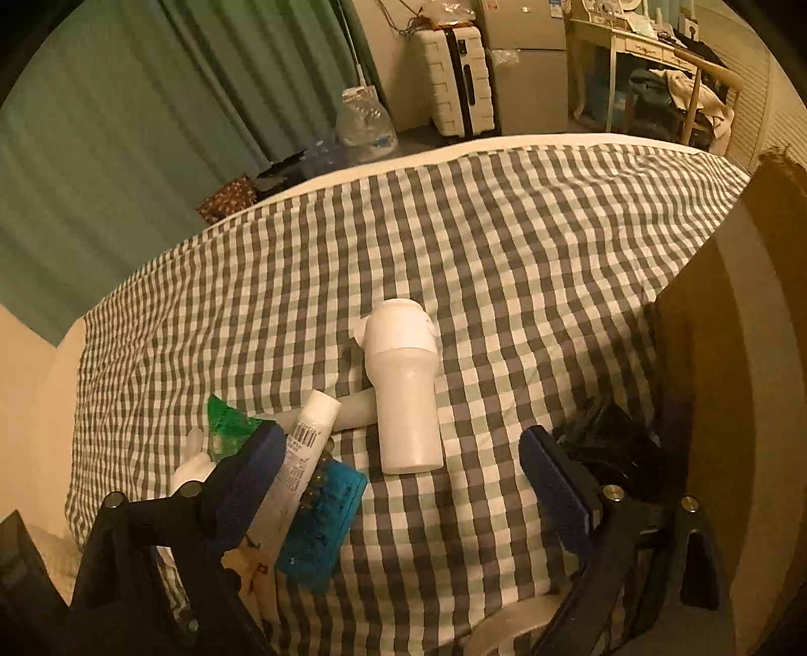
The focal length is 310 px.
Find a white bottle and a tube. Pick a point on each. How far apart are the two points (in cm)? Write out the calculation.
White bottle: at (404, 388), depth ≈ 15.7 cm
Tube: at (302, 454), depth ≈ 15.4 cm
Offset in the image plane ≈ 6.7 cm
Depth offset = 15.7 - 15.4 = 0.3 cm
Straight-line distance = sqrt(offset in the image plane^2 + depth offset^2) = sqrt(6.7^2 + 0.3^2) = 6.7 cm
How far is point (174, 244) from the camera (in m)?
0.937
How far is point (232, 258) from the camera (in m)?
0.275
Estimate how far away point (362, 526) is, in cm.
15.8
